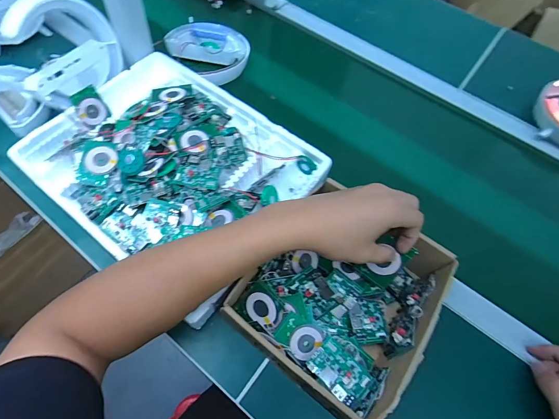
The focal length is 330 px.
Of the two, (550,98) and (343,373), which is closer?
(343,373)

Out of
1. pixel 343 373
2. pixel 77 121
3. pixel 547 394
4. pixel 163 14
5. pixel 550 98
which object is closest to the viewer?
pixel 343 373

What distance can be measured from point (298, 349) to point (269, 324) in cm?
4.0

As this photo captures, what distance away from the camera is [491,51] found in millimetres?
691

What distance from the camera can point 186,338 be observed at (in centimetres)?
36.8

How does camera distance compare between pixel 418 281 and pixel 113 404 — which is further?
pixel 113 404

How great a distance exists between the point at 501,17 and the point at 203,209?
1.276 m

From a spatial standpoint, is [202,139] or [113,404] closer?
[202,139]

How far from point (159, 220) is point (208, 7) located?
1.755ft

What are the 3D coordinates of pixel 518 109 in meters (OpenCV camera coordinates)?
(0.430, -0.183, 0.650)

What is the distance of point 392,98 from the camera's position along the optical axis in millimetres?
758

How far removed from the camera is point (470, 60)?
68.2 cm

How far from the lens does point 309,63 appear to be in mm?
805

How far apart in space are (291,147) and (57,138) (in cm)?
33.1

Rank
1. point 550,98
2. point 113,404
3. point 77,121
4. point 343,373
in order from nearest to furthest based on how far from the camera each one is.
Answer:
point 343,373 < point 77,121 < point 550,98 < point 113,404

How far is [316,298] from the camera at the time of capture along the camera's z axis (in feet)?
1.294

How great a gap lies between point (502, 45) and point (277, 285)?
673 millimetres

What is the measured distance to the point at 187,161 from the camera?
0.419 m

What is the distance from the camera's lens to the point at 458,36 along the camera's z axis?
2.340ft

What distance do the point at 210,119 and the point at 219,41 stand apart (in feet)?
0.727

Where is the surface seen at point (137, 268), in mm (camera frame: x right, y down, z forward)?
(-138, 57, 301)

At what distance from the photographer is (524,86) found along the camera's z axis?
64.5 cm

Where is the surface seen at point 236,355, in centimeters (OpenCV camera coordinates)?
(-5.1, 16.7, 36.9)
